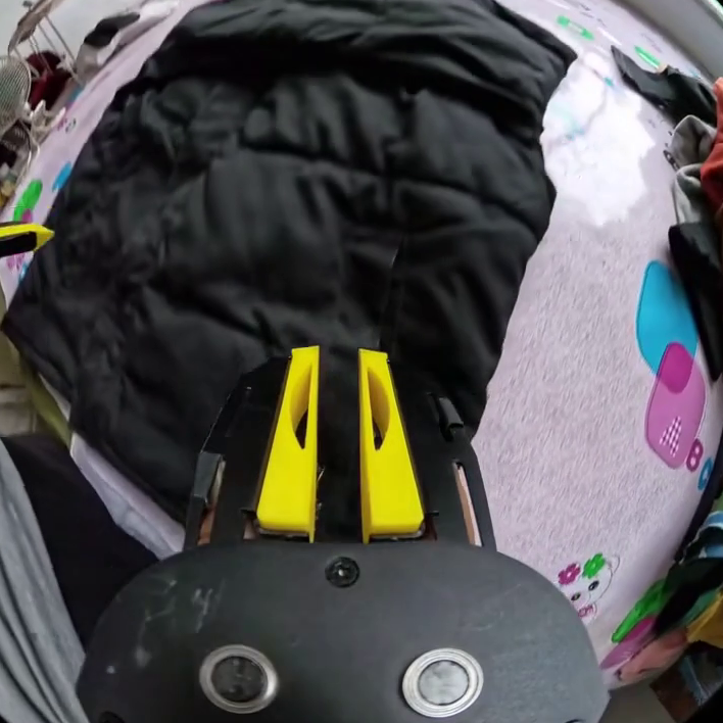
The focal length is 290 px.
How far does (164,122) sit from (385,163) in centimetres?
47.8

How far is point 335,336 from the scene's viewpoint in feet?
1.171

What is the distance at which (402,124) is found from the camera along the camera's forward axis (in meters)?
0.306

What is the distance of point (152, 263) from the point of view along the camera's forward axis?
35.1 cm

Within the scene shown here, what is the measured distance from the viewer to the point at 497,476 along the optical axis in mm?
392

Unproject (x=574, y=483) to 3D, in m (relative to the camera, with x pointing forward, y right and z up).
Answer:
(0.383, 0.358, -0.205)

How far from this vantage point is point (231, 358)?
0.349 metres

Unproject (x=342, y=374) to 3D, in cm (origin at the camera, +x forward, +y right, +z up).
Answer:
(35.2, -2.3, -1.6)

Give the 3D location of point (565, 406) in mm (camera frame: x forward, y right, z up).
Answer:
(388, 321, -73)

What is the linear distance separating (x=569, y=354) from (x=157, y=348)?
62.1cm

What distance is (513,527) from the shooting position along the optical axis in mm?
388

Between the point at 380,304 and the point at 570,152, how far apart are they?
531 mm

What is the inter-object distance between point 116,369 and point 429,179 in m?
0.545

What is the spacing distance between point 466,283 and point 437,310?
1.88 inches

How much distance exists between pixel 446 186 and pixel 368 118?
5.97 inches

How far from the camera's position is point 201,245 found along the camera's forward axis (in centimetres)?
33.8

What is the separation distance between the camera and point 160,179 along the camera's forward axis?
0.383m

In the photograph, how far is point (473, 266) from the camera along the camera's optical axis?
0.317m
